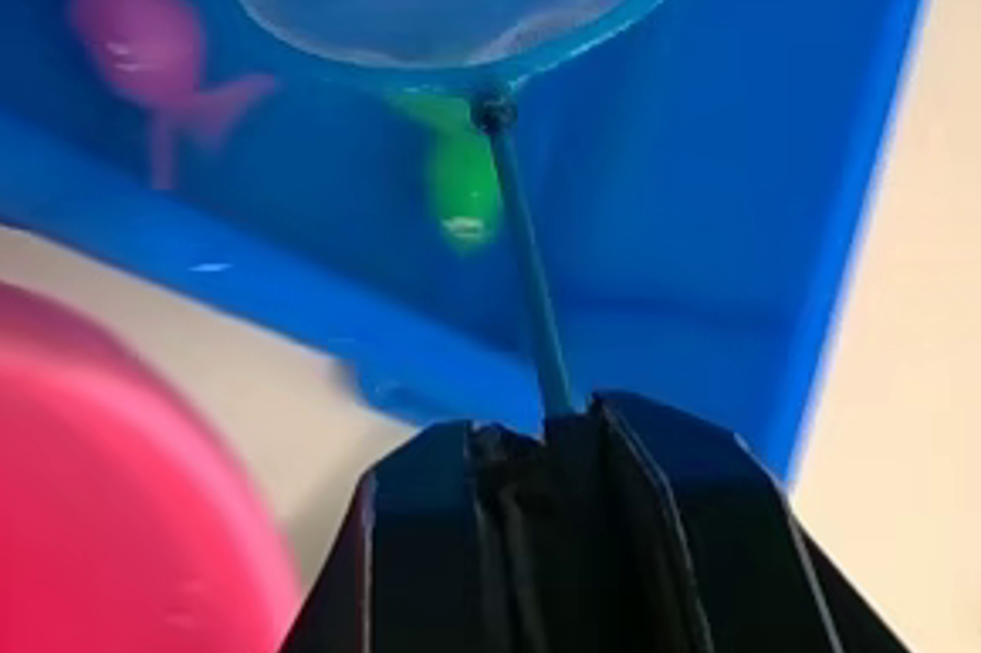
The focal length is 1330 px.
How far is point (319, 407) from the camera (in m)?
0.244
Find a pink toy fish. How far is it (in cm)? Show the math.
Position in the image: (143, 32)
Edge pixels: (74, 0), (221, 139)
Apparent span = √((221 - 74)² + (139 - 0)²) = 202 px
Actual span ≈ 3.1 cm
Depth = focal length × actual span / apparent span = 1330 × 3.1 / 202 = 20.4 cm
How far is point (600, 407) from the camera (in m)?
0.087
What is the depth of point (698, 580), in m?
0.066
